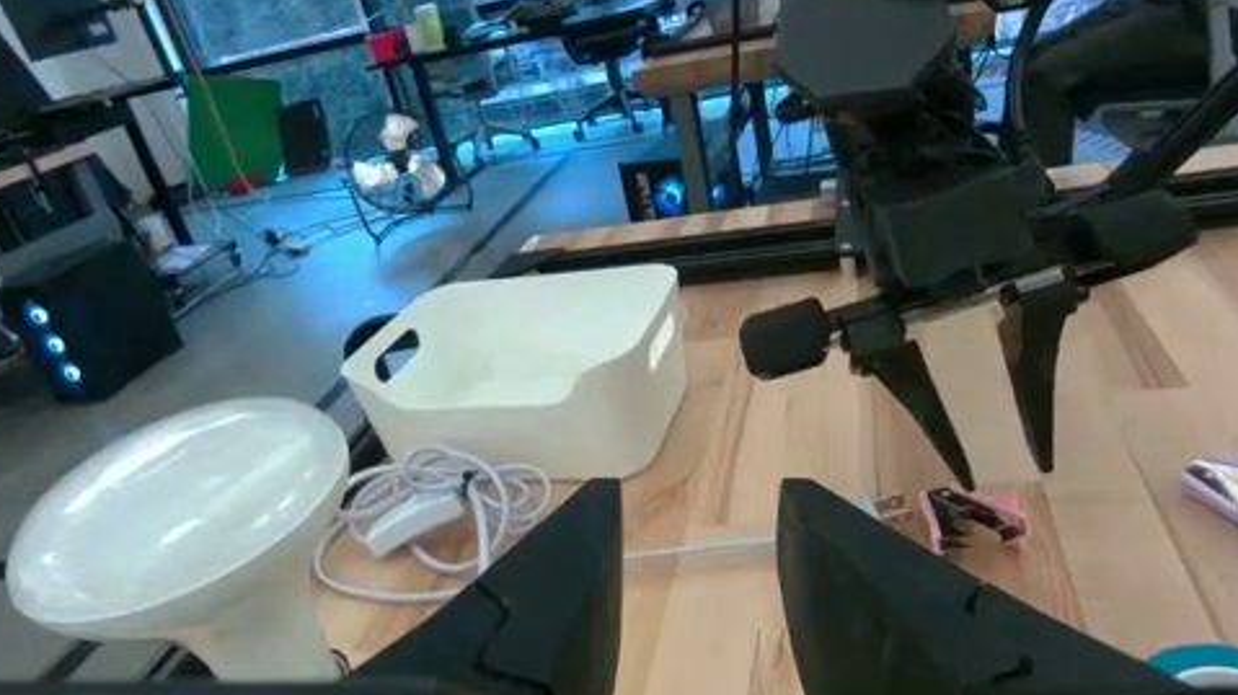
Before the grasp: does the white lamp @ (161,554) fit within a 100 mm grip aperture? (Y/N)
Y

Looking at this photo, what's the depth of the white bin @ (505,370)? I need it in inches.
24.5 in

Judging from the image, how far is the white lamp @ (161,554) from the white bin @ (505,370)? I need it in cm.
41.1 cm

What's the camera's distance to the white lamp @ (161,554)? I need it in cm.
21.5 cm

